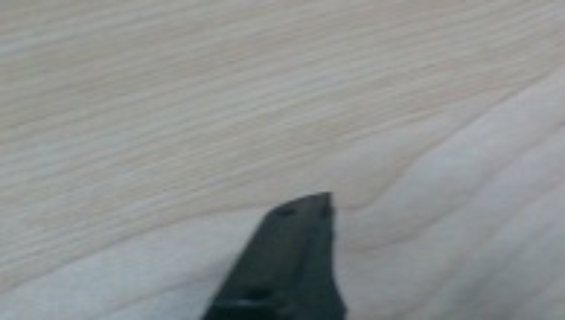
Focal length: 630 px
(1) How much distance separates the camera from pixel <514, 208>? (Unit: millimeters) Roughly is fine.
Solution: about 127 millimetres
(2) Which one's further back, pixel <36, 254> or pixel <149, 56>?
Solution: pixel <149, 56>
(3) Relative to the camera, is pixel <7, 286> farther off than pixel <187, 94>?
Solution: no
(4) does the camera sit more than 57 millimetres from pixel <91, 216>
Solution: yes
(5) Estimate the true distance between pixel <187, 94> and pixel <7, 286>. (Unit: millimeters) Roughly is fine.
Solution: about 55 millimetres
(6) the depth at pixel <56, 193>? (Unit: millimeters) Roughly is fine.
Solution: about 140 millimetres
